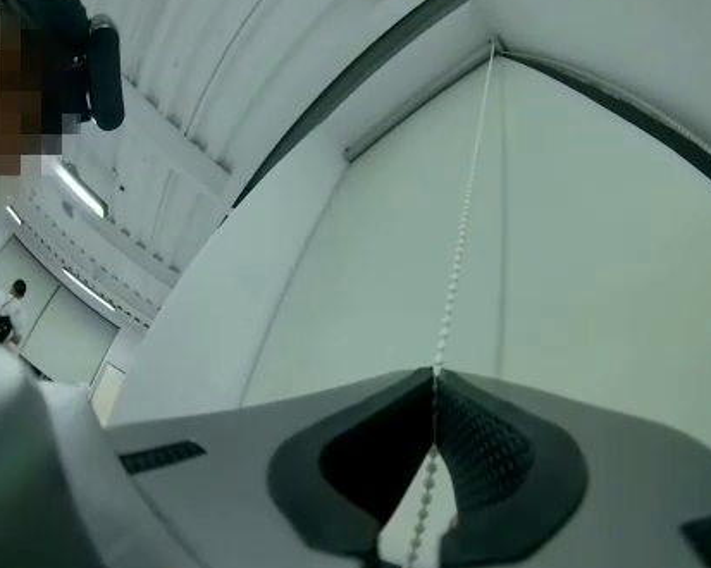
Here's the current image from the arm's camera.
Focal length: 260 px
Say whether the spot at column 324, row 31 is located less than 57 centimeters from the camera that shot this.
nope
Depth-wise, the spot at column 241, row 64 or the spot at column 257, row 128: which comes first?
the spot at column 241, row 64
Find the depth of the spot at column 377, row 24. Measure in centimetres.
around 71.7 centimeters
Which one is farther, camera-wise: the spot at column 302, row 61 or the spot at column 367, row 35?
the spot at column 302, row 61
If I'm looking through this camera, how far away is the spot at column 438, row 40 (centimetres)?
around 64.2 centimeters
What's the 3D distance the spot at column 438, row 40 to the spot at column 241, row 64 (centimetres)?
around 101.3 centimeters
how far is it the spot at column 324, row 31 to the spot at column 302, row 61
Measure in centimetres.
around 17.6 centimeters
